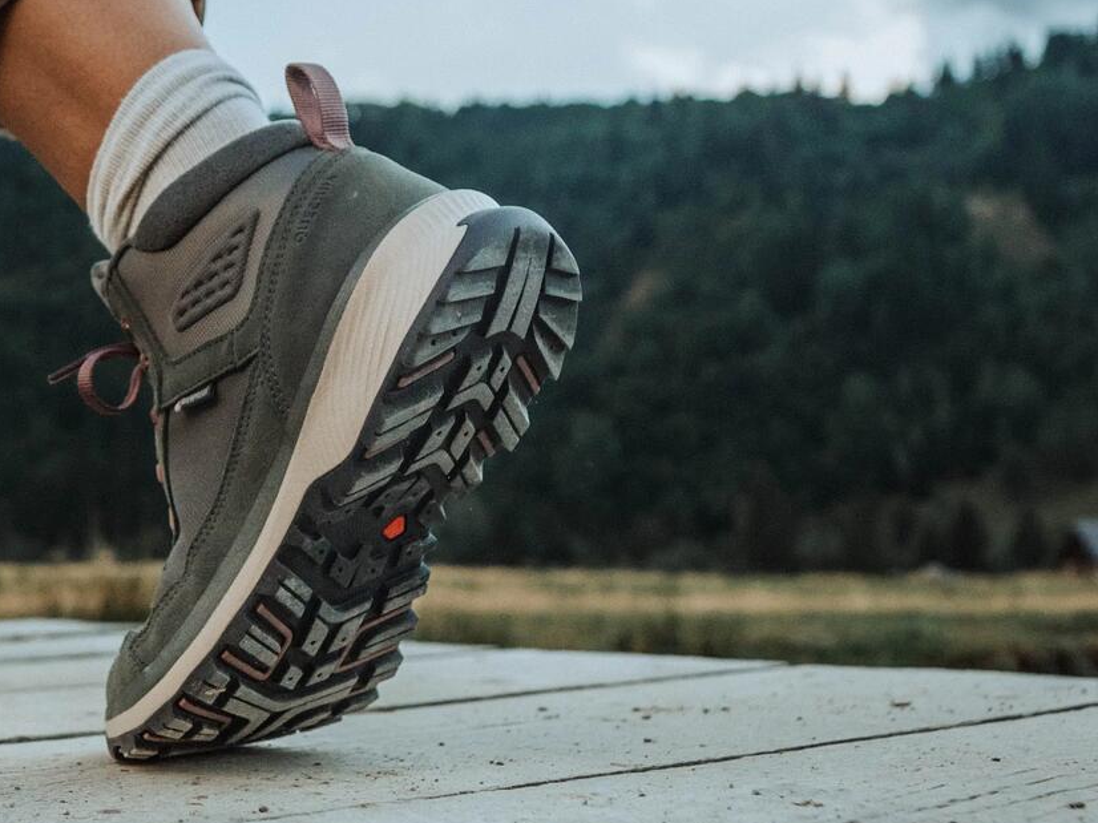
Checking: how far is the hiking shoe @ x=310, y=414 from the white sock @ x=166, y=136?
~15.2 cm
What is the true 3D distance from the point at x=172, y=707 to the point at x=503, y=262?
~23.9 cm
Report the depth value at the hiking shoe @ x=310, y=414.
~85.8 cm
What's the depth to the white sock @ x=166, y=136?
~91.9 cm
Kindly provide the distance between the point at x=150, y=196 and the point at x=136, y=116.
~3.8 cm
